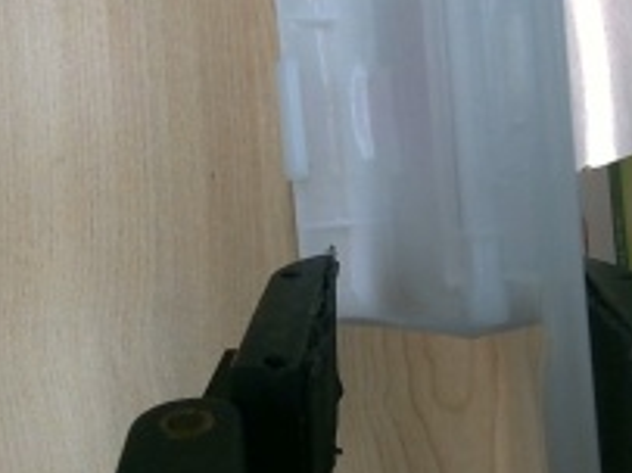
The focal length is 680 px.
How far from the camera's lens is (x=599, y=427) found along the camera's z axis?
0.081 metres

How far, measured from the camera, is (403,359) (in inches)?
6.47

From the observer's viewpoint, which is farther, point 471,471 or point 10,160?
point 10,160

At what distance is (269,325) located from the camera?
0.085 metres

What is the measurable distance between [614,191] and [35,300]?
14.3cm

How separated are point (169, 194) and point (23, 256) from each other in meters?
0.042

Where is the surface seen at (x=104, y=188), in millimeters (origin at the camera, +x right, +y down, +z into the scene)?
(-53, -12, 178)

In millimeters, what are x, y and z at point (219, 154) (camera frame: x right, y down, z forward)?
(-23, -20, 172)

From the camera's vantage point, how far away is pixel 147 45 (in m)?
0.175

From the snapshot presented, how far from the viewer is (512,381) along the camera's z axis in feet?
0.523

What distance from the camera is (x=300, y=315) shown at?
0.285ft

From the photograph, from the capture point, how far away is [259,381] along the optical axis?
0.074 meters

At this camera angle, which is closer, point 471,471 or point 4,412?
point 471,471

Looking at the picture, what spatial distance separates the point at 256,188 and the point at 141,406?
63mm

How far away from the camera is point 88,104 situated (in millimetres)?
178

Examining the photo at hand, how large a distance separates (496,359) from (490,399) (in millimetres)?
10

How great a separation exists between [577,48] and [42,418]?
0.163 metres

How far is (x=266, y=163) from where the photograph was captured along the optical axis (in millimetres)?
170

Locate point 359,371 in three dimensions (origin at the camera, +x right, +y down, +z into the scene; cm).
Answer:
(1.1, 3.4, 16.6)

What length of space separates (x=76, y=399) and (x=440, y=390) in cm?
9.4
